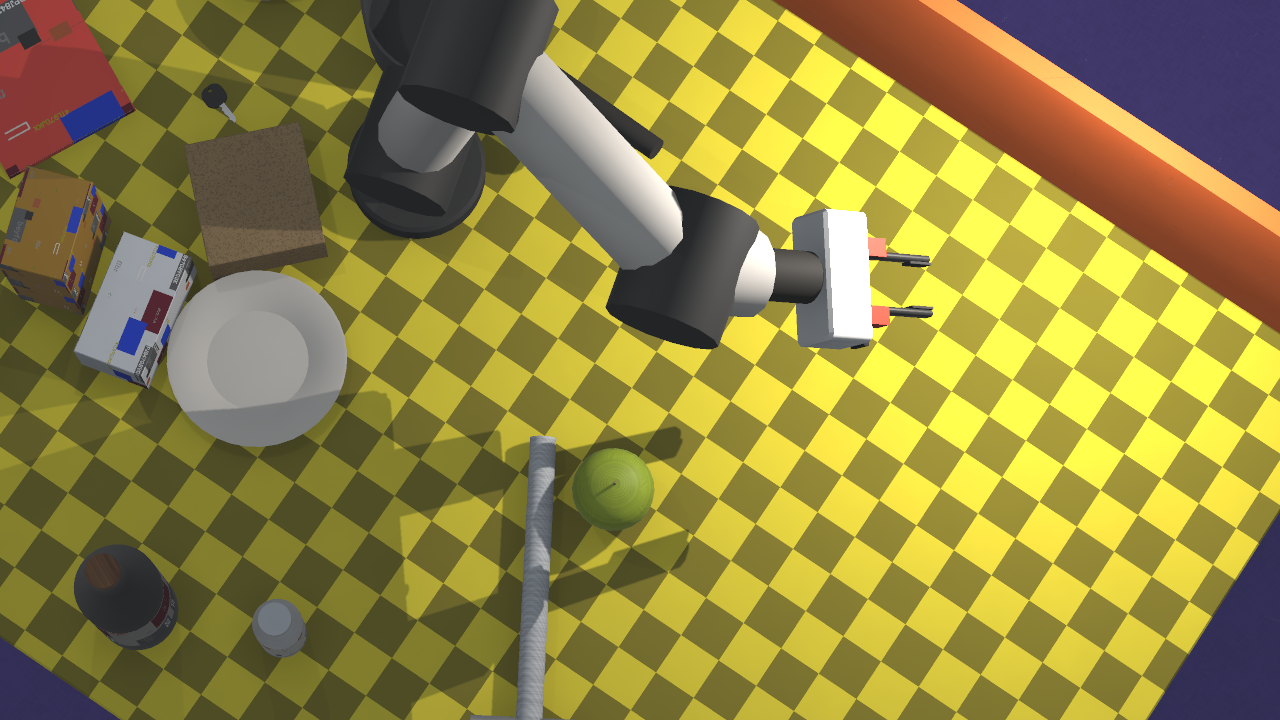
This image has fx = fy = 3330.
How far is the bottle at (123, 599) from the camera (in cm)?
296.9
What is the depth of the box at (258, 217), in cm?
316.1
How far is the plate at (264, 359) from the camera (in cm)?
316.3
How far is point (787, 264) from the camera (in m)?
2.878
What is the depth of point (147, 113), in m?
3.239
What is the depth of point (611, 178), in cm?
276.3
